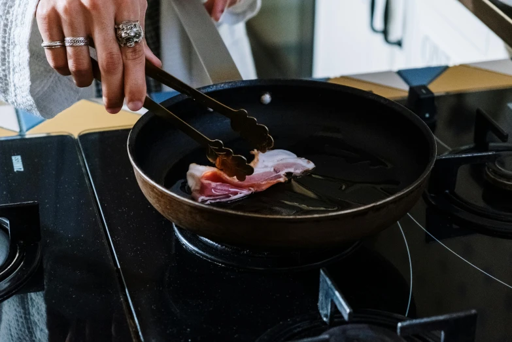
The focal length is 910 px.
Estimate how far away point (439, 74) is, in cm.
110.1
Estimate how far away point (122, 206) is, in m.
0.829
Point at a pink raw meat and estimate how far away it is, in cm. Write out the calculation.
Pixel: (256, 182)
Edge pixels: (190, 189), (312, 162)
Size in pixels = sqrt((312 - 190)^2 + (189 - 162)^2) = 125 px
Real size: about 11.0 cm
Distance from the camera = focal length * real size / size in pixels = 910 * 11.0 / 125 = 80.1 cm
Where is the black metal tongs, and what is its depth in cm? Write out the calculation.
Pixel: (212, 146)
Edge pixels: (91, 58), (264, 151)
Size in pixels = sqrt((264 - 91)^2 + (151 - 58)^2) = 196 px
Real size: about 17.4 cm
Distance from the camera = focal length * real size / size in pixels = 910 * 17.4 / 196 = 80.8 cm
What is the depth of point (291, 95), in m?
0.912
